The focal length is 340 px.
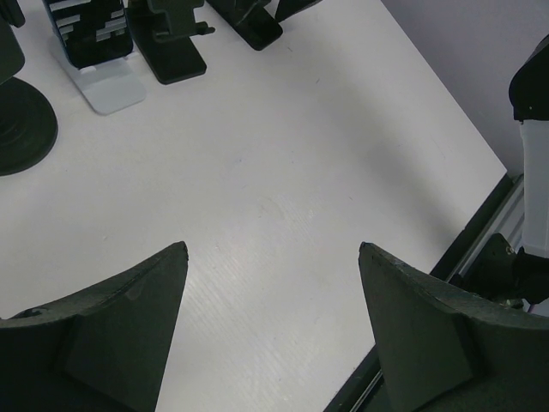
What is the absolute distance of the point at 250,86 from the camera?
19.06 inches

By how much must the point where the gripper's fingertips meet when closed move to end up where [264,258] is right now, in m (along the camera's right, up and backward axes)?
(-0.013, -0.041, -0.266)

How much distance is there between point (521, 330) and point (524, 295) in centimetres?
52.6

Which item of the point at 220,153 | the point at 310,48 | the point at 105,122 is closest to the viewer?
the point at 105,122

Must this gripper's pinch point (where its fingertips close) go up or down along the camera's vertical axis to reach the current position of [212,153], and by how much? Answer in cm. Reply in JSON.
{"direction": "up", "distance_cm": 9.1}

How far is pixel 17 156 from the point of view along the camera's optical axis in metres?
0.330

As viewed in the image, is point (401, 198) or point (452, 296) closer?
point (452, 296)

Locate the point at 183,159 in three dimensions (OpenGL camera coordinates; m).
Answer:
(-0.114, 0.064, -0.411)

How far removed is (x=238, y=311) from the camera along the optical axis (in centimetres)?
38.4

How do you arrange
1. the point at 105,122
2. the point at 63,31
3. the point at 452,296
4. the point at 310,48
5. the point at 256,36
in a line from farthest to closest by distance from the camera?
the point at 310,48
the point at 256,36
the point at 105,122
the point at 63,31
the point at 452,296

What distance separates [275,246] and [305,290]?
0.067m

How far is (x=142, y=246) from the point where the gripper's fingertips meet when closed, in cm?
25.8

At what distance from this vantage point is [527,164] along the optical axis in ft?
1.238

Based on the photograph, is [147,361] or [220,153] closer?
[147,361]

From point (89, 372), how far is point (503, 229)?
721 mm

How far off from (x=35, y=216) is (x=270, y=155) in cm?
27.9

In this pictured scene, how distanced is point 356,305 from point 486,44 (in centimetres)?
56.8

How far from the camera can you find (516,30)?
1.957 ft

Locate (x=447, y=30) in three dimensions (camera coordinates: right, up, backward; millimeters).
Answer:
(344, 364, -671)

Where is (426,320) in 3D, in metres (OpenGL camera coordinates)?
(0.037, -0.027, -0.083)

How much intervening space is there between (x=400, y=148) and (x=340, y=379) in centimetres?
37.6

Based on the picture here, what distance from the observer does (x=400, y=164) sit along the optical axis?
22.11 inches

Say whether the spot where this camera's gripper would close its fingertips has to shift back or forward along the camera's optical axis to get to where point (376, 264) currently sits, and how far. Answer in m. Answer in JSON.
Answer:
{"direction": "back", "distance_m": 0.024}

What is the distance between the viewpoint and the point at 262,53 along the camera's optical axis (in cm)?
51.0

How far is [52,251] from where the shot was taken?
0.328 m

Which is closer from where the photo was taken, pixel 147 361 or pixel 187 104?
pixel 147 361

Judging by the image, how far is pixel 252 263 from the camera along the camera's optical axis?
1.337ft
